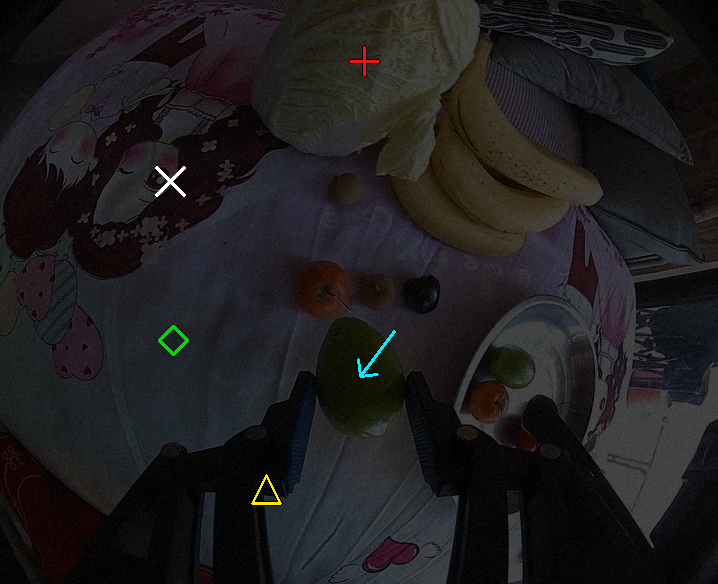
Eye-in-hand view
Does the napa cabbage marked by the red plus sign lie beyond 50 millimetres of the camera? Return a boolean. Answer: true
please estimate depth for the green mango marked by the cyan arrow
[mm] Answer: roughly 111 millimetres
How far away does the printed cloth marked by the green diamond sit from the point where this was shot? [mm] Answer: roughly 171 millimetres
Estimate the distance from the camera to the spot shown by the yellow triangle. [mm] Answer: roughly 61 millimetres
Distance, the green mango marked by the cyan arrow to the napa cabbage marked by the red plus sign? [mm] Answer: roughly 140 millimetres
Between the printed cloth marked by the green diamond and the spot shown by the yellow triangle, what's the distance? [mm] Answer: roughly 155 millimetres
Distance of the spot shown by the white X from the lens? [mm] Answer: roughly 182 millimetres
